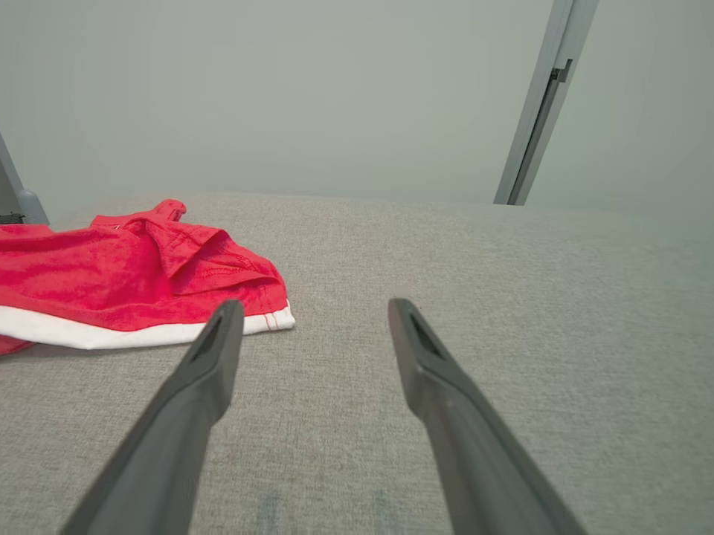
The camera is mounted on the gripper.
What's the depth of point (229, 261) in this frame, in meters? 0.265 m, roughly.
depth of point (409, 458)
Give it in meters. That's 0.169 m.
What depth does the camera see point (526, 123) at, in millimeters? Somewhere near 671 mm.
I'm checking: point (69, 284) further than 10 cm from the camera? Yes.
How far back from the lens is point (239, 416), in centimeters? Approximately 17.7 cm.
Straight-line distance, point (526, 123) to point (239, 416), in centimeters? approx 69.3 cm
